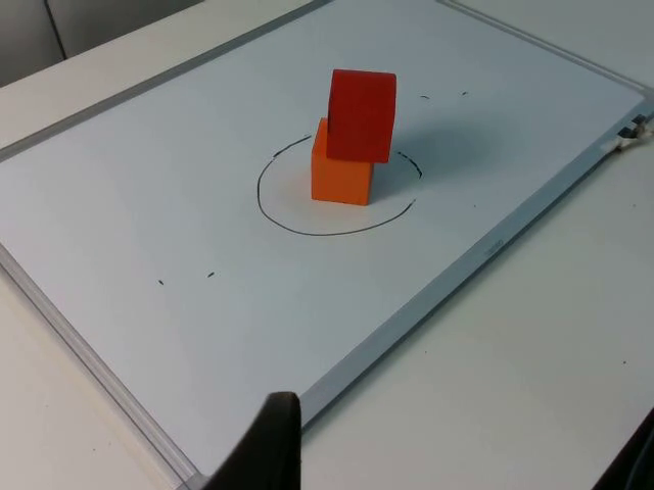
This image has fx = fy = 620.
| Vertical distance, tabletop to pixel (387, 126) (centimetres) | 9.0 |
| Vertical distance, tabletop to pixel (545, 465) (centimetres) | 0.0 |
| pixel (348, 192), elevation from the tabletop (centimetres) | 2.2 |
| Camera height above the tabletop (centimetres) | 38.3 |
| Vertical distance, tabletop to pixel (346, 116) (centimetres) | 9.8 |
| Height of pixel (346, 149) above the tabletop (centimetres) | 7.0 |
